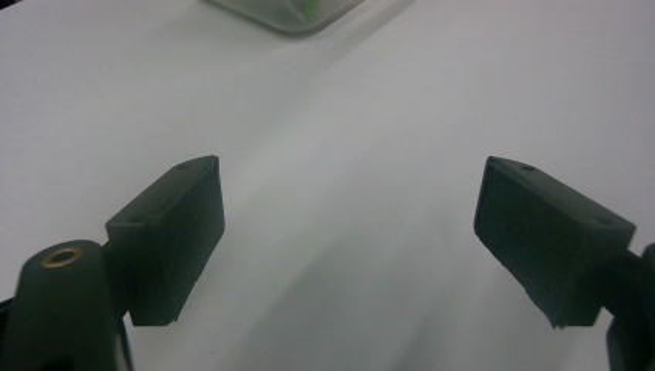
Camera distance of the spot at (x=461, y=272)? approximately 11.9 cm
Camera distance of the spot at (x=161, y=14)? approximately 25.9 cm
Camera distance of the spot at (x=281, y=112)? approximately 17.8 cm
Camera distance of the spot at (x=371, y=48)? approximately 20.5 cm
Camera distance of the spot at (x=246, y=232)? approximately 13.7 cm
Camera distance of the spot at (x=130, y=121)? approximately 18.7 cm
